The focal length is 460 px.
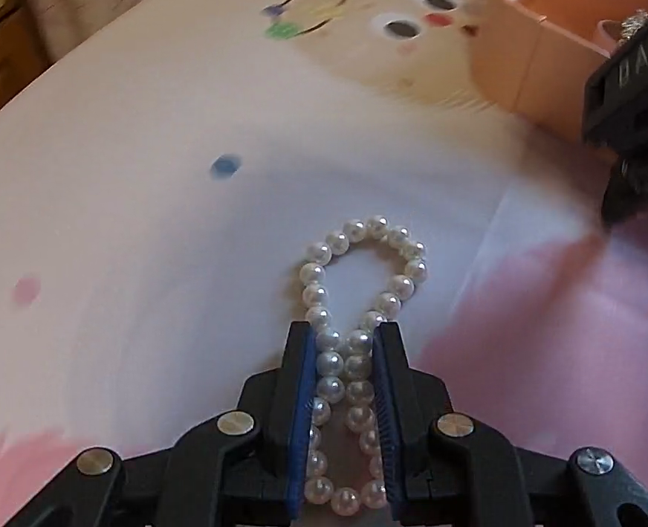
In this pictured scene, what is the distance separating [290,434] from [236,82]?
0.549 ft

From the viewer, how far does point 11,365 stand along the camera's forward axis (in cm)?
12.7

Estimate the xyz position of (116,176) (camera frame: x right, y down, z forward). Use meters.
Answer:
(-0.084, -0.033, 0.168)

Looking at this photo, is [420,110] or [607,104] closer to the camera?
[607,104]

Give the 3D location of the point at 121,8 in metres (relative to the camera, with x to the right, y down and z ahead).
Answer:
(-0.251, -0.304, 0.454)

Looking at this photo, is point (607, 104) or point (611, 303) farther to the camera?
point (611, 303)

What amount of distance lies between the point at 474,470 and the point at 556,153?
0.153 metres

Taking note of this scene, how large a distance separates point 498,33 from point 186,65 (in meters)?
0.148

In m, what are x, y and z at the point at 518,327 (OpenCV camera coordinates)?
(0.061, 0.021, 0.134)

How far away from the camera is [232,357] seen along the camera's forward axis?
131 mm

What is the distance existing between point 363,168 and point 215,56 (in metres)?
0.104

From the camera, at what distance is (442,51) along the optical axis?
0.683 ft

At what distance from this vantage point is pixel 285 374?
9.4 cm

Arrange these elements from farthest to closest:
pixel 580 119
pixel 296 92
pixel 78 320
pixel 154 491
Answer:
pixel 296 92 → pixel 580 119 → pixel 78 320 → pixel 154 491

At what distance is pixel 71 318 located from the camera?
0.137m

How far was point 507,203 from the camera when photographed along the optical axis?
158mm

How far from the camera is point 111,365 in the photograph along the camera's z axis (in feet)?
0.424

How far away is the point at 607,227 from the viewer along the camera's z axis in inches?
5.99

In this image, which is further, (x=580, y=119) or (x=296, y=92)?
(x=296, y=92)

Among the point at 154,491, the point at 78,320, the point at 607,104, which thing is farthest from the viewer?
the point at 78,320

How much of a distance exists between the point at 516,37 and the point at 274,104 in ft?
0.349

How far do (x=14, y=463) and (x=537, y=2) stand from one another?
355 mm

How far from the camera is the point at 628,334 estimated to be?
130 mm
